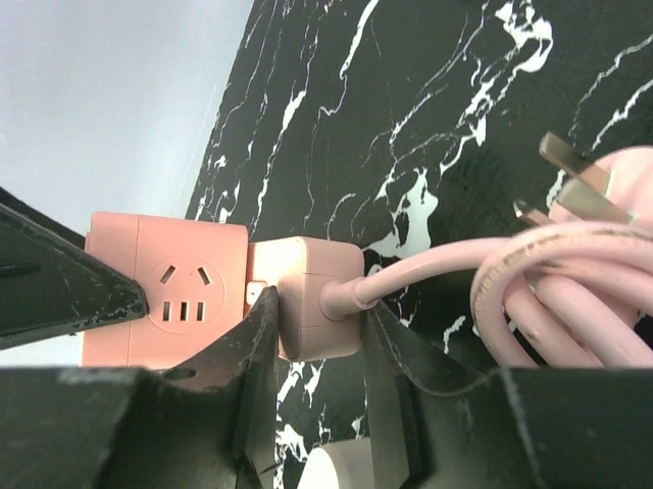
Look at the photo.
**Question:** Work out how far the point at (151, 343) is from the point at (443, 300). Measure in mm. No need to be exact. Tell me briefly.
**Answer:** Just about 112 mm.

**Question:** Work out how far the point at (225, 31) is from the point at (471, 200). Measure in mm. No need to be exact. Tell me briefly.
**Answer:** Just about 295 mm.

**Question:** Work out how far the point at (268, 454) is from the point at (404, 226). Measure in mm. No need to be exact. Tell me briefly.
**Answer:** Just about 104 mm.

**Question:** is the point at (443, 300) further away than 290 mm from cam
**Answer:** No.

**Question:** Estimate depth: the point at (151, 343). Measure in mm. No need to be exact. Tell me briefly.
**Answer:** About 148 mm.

